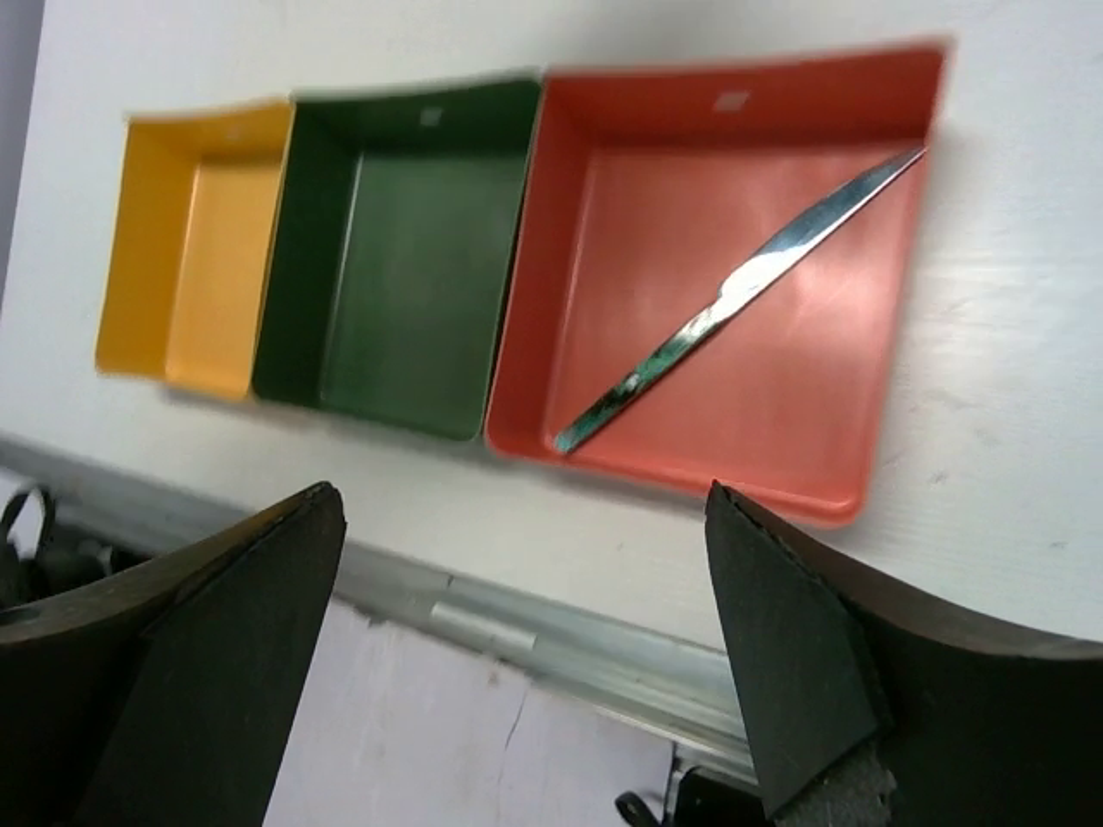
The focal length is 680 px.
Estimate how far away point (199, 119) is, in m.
0.485
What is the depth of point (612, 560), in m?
0.377
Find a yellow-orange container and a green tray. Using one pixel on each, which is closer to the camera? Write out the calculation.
Yellow-orange container: pixel (200, 173), depth: about 56.1 cm
Green tray: pixel (404, 185), depth: about 46.2 cm
Depths: 46.2 < 56.1
Closer to the camera: green tray
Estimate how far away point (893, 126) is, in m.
0.317
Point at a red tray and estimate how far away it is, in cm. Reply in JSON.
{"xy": [667, 171], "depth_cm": 37.6}
